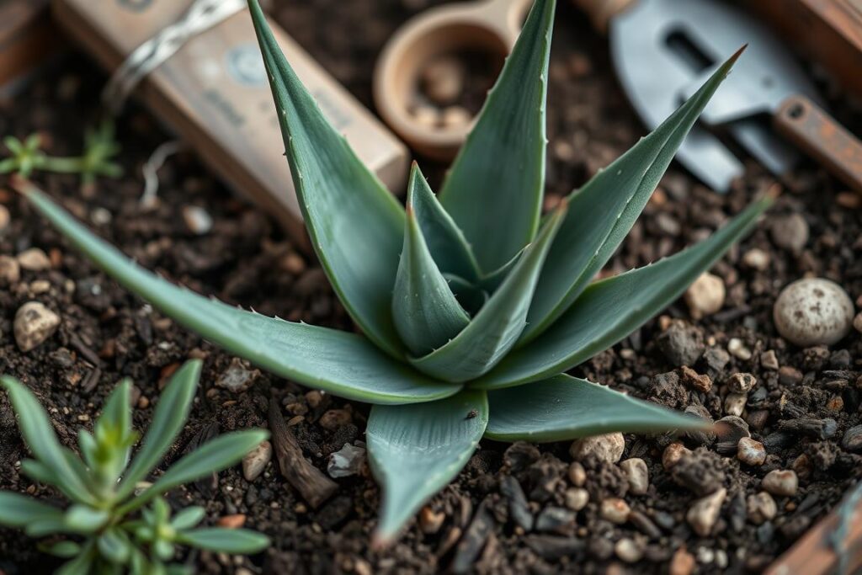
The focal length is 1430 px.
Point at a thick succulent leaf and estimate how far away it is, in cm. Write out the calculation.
Location: (262, 333)
Edges: (24, 189), (455, 392)
Apparent span = √((455 - 24)² + (392 - 189)²) = 476 px
Physical span ≈ 13.4 cm
Depth = focal length · physical span / apparent span = 1430 · 13.4 / 476 = 40.3 cm
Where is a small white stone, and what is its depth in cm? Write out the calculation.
Location: (813, 312)
Edges: (773, 315), (854, 311)
Apparent span = √((854 - 773)² + (315 - 311)²) = 81 px
Physical span ≈ 2.6 cm
Depth = focal length · physical span / apparent span = 1430 · 2.6 / 81 = 45.9 cm
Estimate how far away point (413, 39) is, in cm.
54.0
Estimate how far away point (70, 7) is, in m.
0.521
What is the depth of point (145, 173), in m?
0.529
